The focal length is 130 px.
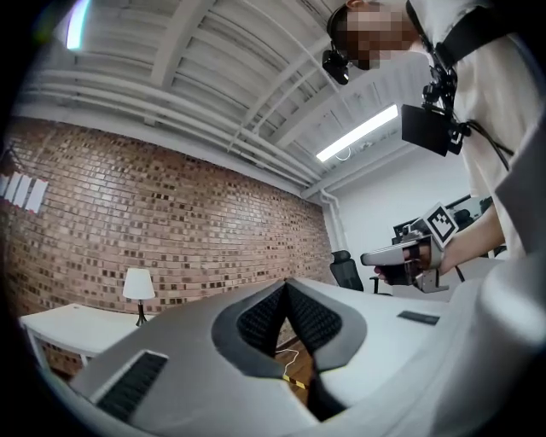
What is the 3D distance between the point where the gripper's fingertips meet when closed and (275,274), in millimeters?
1552

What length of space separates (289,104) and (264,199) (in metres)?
1.335

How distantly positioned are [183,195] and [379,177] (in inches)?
122.86

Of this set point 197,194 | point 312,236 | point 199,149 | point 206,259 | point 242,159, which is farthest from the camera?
point 312,236

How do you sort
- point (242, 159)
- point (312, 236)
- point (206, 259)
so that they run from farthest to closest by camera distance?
point (312, 236) > point (242, 159) > point (206, 259)

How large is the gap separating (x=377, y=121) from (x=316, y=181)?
1.496 m

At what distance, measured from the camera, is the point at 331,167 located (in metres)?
2.586

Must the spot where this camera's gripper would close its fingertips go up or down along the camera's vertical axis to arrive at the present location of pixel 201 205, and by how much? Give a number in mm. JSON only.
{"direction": "up", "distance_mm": 151}

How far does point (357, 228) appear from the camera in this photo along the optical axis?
230.1 centimetres

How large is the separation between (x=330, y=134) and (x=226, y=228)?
2083 millimetres

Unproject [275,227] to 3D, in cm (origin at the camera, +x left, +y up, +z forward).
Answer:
(3.7, -17.8, 180.2)

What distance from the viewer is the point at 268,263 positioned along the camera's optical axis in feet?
4.912

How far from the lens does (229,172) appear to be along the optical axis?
5.152 ft

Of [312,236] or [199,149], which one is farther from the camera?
[312,236]

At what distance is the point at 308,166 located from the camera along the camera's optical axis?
2.528 m

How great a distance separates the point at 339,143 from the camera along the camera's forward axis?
135.2 cm

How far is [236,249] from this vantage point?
4.238 feet

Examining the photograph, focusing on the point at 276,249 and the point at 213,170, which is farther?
the point at 276,249

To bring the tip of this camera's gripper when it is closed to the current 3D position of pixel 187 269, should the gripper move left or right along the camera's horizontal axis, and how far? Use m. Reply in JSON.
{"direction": "left", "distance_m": 0.781}

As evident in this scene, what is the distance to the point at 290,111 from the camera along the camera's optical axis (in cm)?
143.1

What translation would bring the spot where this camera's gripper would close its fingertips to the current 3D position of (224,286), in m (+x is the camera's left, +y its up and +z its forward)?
(0.515, -0.621, 0.955)

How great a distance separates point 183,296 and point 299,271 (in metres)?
1.473

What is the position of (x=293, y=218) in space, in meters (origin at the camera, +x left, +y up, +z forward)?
(-0.259, -0.068, 2.159)

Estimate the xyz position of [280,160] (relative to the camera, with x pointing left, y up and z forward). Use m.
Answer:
(-0.026, 0.904, 2.015)

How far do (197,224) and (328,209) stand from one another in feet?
8.805

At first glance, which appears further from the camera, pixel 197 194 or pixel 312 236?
pixel 312 236

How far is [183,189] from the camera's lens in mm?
1099
